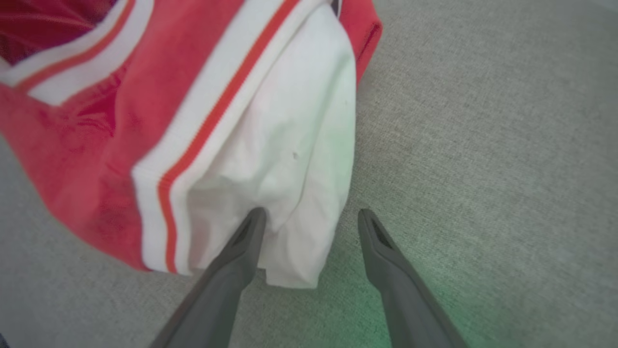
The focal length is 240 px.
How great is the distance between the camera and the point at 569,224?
100 millimetres

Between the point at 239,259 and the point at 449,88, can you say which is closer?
the point at 239,259

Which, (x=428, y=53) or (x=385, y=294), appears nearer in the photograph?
(x=385, y=294)

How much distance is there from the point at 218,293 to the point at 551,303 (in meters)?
0.128

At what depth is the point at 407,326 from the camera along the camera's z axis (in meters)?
0.061

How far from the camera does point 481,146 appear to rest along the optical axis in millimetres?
116

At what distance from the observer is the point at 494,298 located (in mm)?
94

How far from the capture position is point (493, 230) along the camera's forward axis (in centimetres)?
10.3

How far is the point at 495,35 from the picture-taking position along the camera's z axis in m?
0.143

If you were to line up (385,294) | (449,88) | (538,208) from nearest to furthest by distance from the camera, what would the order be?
(385,294) < (538,208) < (449,88)

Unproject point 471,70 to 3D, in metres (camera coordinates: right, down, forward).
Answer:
(0.092, -0.069, 0.133)

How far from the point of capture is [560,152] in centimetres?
11.1

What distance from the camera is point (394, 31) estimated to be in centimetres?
14.9

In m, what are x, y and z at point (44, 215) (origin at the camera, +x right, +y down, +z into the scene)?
(-0.168, 0.015, 0.141)

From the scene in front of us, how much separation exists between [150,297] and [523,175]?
7.50 inches

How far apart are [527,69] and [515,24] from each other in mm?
42

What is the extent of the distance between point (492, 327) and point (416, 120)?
0.099 m
